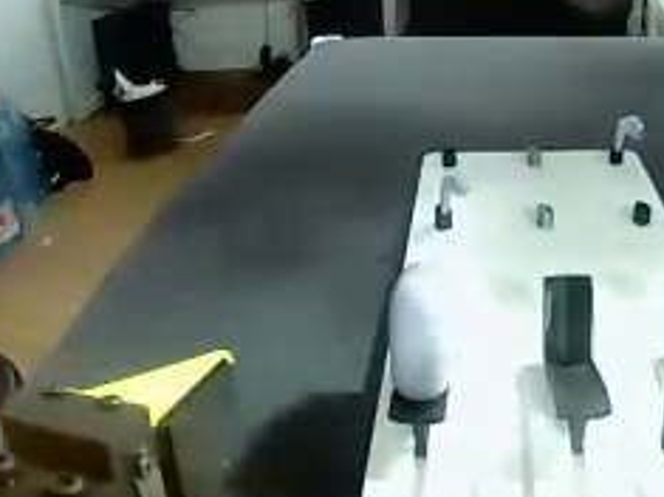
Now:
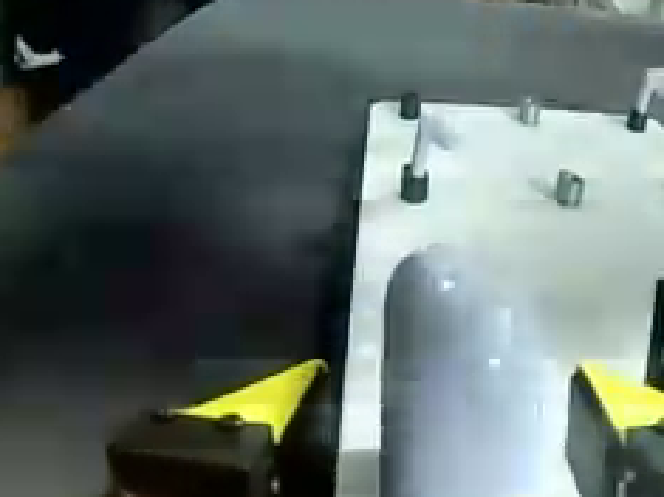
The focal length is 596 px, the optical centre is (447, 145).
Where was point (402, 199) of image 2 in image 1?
[435, 227]
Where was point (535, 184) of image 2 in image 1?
[526, 213]
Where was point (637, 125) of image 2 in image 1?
[615, 160]
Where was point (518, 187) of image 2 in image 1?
[512, 216]
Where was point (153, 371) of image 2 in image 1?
[289, 332]
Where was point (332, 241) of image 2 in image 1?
[392, 255]
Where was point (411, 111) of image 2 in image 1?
[449, 161]
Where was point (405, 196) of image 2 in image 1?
[437, 226]
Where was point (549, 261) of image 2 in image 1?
[520, 264]
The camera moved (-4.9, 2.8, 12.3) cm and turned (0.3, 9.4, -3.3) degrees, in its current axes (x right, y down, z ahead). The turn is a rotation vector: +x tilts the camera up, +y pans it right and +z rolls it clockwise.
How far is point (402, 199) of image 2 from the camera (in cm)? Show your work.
Same point in image 1: (435, 227)
Lens distortion: small
Corrected for the turn = (435, 227) rotated by (-0.3, -9.4, 3.3) degrees = (331, 228)
Disparity in x = 331 - 402 = -71 px
Pixels from centre = 331 - 447 = -116 px
Depth = (focal length * move right - pixels from centre * move ahead) / disparity = (596 * (-4.9) - (-116) * 12.3) / (-71) = (-2920.4 - (-1426.8)) / (-71) = -1493.6 / (-71) = 21.0 cm
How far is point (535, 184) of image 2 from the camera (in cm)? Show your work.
Same point in image 1: (526, 213)
Lens distortion: small
Corrected for the turn = (526, 213) rotated by (-0.3, -9.4, 3.3) degrees = (424, 217)
Disparity in x = 424 - 535 = -111 px
Pixels from centre = 424 - 447 = -23 px
Depth = (focal length * move right - pixels from centre * move ahead) / disparity = (596 * (-4.9) - (-23) * 12.3) / (-111) = (-2920.4 - (-282.9)) / (-111) = -2637.5 / (-111) = 23.8 cm
